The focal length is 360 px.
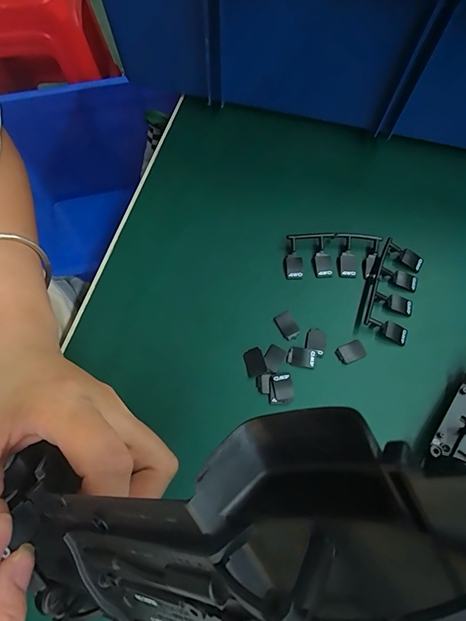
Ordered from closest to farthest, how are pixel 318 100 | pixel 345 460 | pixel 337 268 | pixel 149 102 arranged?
1. pixel 345 460
2. pixel 337 268
3. pixel 318 100
4. pixel 149 102

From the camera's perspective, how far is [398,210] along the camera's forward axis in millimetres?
282

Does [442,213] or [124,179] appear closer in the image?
[442,213]

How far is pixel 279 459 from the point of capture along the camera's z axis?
76mm

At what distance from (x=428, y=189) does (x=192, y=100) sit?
193mm

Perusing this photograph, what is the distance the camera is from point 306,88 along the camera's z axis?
0.984 ft

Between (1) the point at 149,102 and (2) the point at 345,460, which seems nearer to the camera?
(2) the point at 345,460

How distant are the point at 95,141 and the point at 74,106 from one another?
0.09m

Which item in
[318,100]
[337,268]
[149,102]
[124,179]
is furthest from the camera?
[124,179]

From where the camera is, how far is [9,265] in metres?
0.21

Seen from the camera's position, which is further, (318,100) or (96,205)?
(96,205)

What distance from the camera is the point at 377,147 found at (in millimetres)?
272

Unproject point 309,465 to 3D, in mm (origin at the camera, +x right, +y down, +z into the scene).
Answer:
(15, 31, 73)

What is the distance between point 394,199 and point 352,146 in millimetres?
52

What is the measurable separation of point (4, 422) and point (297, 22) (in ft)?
0.93

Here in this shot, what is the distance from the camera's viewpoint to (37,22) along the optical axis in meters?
0.78

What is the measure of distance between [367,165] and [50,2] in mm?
846

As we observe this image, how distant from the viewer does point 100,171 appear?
0.98m

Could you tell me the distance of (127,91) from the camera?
2.872 feet

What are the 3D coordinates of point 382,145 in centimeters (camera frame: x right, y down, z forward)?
(11.2, -12.3, 27.0)

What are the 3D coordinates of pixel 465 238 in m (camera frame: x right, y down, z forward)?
(0.175, -0.054, 0.272)

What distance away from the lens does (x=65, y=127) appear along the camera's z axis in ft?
3.05

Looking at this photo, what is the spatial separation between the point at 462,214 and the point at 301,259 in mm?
130
